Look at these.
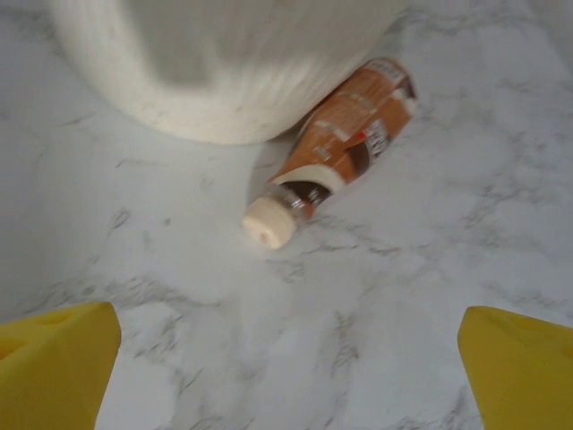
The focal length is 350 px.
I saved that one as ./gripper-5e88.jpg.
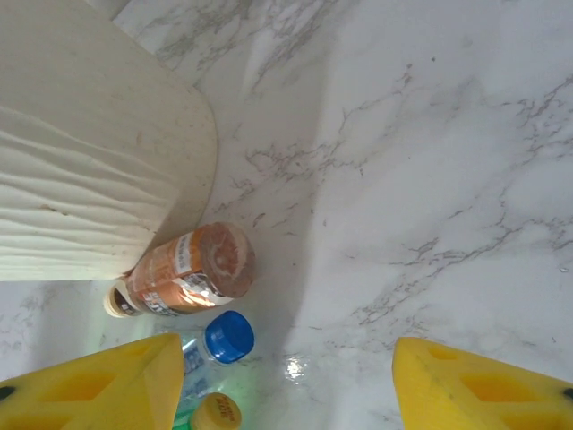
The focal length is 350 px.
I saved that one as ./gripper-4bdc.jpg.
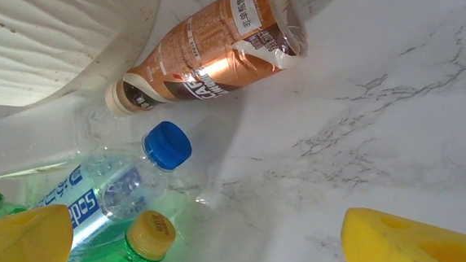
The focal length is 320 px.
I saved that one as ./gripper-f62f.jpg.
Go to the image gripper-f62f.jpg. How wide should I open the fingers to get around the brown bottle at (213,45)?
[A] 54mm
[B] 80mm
A
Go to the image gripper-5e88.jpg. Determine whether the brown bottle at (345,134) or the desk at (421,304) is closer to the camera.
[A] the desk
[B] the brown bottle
B
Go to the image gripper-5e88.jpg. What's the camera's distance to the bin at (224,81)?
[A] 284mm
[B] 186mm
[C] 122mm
B
